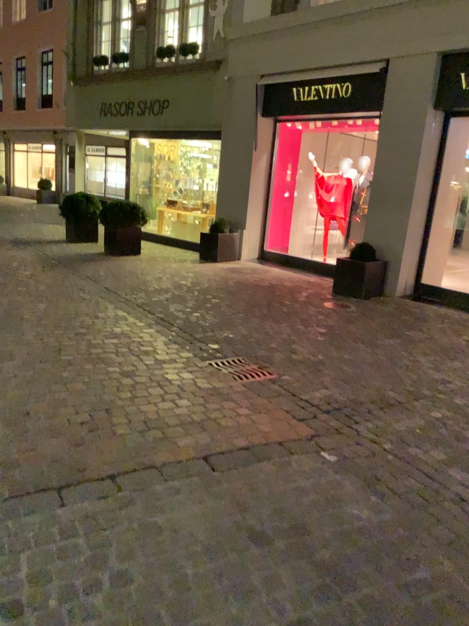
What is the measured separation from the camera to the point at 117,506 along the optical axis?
2.14m

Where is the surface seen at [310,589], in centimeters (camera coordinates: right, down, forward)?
(26, 97, 176)

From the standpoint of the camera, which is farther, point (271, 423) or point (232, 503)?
point (271, 423)

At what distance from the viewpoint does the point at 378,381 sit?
4008mm

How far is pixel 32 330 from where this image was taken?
4324 millimetres

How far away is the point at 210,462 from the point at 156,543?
2.19 ft

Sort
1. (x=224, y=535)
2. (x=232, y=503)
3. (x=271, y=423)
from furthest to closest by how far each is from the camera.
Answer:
(x=271, y=423) > (x=232, y=503) > (x=224, y=535)

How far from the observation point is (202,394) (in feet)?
11.4

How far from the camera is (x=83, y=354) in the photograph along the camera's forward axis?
12.9ft

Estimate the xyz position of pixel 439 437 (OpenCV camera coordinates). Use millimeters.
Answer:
(1250, 797, 3131)

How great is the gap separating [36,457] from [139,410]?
0.73 meters

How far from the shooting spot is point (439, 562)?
1992 mm

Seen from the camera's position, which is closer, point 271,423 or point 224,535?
point 224,535

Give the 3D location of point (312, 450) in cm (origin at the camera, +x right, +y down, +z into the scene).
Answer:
(43, 78, 281)

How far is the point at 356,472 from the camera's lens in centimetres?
262

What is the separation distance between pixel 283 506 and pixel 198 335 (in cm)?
273

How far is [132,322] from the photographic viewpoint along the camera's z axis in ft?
16.3

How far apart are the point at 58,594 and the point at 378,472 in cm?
164

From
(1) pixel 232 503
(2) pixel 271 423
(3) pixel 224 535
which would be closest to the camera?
(3) pixel 224 535

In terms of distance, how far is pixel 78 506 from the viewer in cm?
212

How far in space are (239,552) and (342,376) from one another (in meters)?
2.32

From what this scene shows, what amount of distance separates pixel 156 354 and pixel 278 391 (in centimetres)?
109
